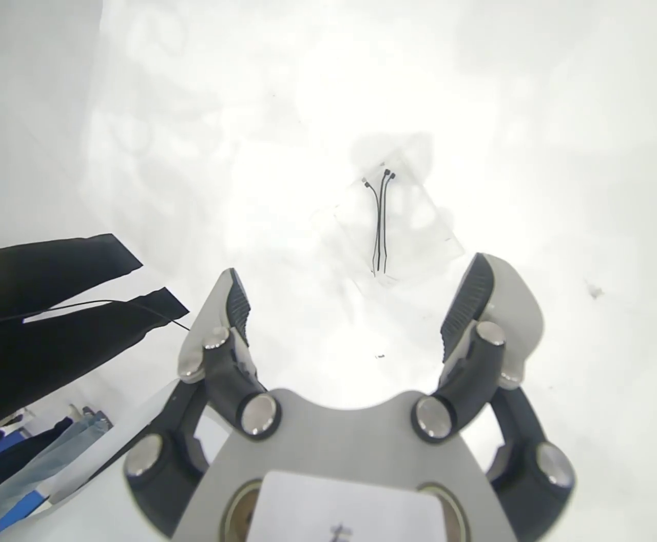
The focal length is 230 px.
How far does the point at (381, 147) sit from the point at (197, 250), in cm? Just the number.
26.8

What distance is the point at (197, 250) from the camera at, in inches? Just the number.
12.0

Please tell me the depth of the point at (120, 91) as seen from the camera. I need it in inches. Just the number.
10.1

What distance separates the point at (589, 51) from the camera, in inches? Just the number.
5.7

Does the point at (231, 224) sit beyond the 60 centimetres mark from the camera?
No.

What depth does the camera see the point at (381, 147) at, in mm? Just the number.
198

